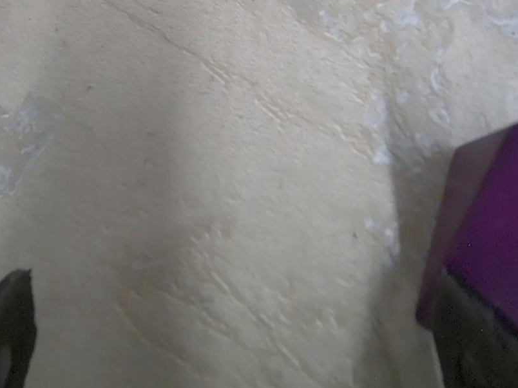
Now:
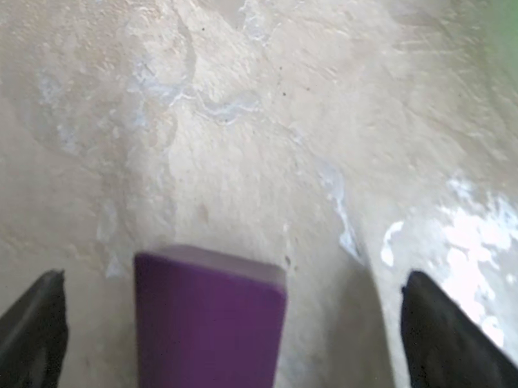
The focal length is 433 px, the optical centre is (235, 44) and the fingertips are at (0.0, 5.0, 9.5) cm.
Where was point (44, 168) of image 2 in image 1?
[306, 49]
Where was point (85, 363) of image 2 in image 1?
[352, 235]
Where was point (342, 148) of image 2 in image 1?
out of view
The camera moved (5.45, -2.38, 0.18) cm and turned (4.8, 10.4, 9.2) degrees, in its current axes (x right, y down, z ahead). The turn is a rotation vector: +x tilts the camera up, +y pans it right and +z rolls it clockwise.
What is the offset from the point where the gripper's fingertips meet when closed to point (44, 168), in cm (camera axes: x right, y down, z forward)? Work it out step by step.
In image 1: (306, 49)
Lens distortion: small
Corrected for the turn = (306, 49) rotated by (-4.8, -10.4, -9.2) degrees = (230, 80)
Disparity in x = 230 - 44 = 186 px
Pixels from centre = 230 - 235 = -5 px
Depth = (focal length * move right - pixels from centre * move ahead) / disparity = (433 * 5.45 - (-5) * 0.18) / 186 = (2359.85 - (-0.9)) / 186 = 2360.75 / 186 = 12.7 cm
Right of the camera ≈ -5.6 cm
Down from the camera ≈ 3.4 cm
From the fingertips = (right, down, depth) - fingertips = (-5.6, 3.4, 12.7) - (0.0, 5.0, 9.5) = (-5.6, -1.6, 3.2) cm
Would closing now pinch that exact spot? no
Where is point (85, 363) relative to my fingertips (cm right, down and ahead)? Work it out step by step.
In image 1: (352, 235)
Lens distortion: small
Corrected for the turn = (352, 235) rotated by (-4.8, -10.4, -9.2) degrees = (306, 256)
Disparity in x = 306 - 85 = 221 px
Pixels from centre = 306 - 235 = 71 px
Depth = (focal length * move right - pixels from centre * move ahead) / disparity = (433 * 5.45 - 71 * 0.18) / 221 = (2359.85 - 12.78) / 221 = 2347.07 / 221 = 10.6 cm
Right of the camera ≈ -3.7 cm
Down from the camera ≈ 7.3 cm
From the fingertips = (right, down, depth) - fingertips = (-3.7, 7.3, 10.6) - (0.0, 5.0, 9.5) = (-3.7, 2.3, 1.1) cm
Would closing now pinch that exact spot? no
